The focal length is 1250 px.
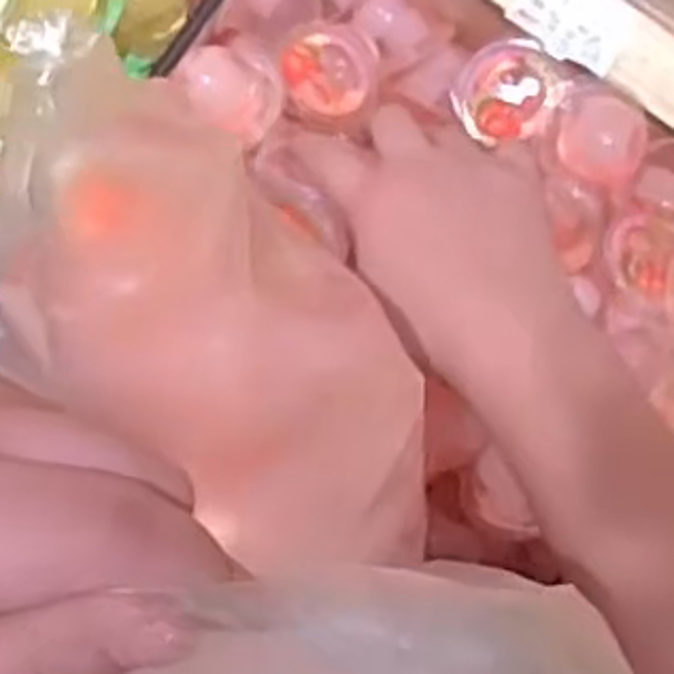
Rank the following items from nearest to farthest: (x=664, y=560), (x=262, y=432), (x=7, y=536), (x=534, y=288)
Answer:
(x=7, y=536) < (x=262, y=432) < (x=664, y=560) < (x=534, y=288)

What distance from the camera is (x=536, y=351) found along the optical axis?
474 mm

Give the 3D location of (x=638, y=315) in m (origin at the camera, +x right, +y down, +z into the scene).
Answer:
(0.145, -0.010, 0.604)

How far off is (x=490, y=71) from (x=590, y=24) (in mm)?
55

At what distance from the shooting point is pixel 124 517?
21.7 centimetres

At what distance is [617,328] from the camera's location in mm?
608

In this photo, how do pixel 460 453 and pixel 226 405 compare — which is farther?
pixel 460 453

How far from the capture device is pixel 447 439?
625 mm

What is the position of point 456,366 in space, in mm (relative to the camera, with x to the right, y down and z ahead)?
(47, 12, 491)

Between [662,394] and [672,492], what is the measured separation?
0.485 ft

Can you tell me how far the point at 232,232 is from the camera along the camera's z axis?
15.61 inches

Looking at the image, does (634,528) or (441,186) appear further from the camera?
(441,186)

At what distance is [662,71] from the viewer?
0.638m

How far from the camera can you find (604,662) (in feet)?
1.093

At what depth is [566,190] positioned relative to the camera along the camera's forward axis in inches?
24.08

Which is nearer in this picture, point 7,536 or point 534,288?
point 7,536

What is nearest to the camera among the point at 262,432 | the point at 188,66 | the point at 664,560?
the point at 262,432

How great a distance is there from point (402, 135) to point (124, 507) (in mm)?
378

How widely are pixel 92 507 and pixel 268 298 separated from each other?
18.7cm

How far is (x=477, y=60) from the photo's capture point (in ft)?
2.111

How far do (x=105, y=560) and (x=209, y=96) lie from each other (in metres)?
0.426

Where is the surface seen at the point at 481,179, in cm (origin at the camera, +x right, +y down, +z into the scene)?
(6.1, -6.7, 53.1)
